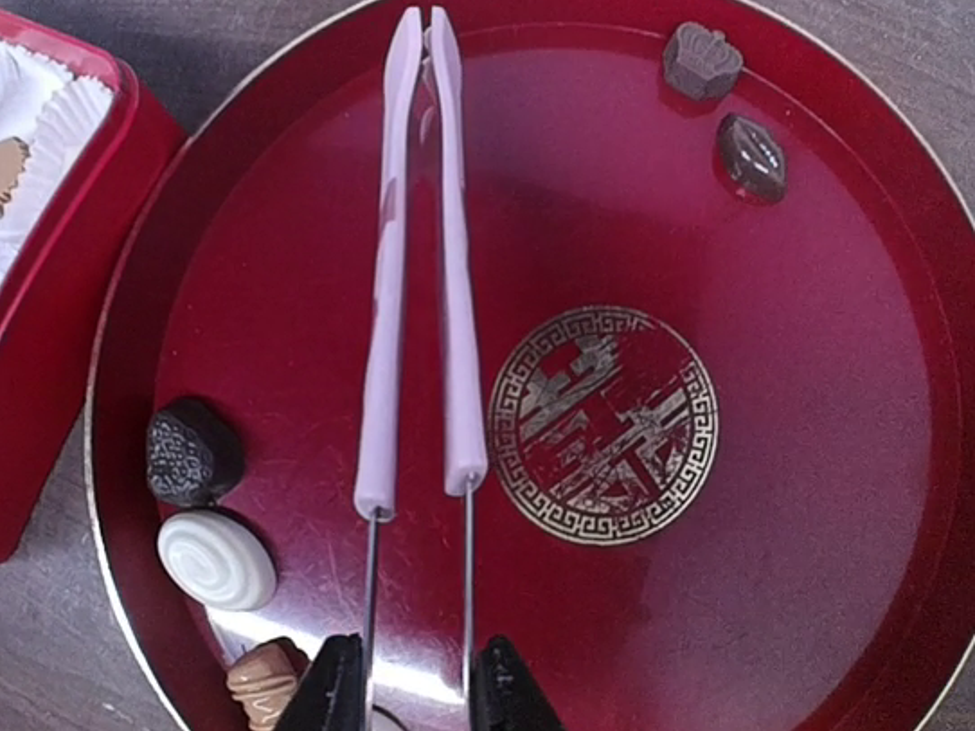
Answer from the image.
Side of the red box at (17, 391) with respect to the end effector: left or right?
Left
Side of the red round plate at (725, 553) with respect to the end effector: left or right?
Right
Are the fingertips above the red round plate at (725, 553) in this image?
No
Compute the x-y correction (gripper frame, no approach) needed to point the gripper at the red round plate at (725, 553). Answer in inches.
Right by 3.7 in / down by 1.4 in
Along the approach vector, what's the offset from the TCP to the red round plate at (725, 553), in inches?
~2.2 in
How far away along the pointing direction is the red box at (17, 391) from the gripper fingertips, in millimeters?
~73 mm
